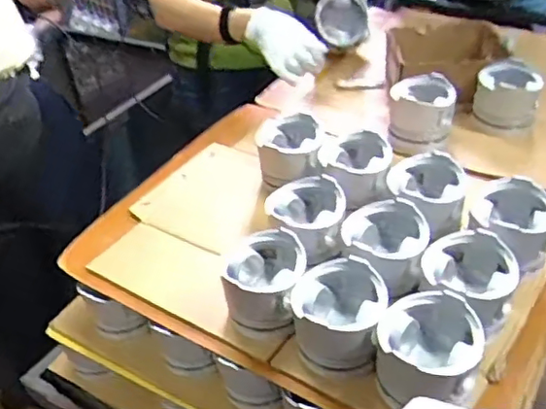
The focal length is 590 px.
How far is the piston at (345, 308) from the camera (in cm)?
67.4
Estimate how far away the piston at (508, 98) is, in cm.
101.7
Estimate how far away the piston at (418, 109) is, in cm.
100.2
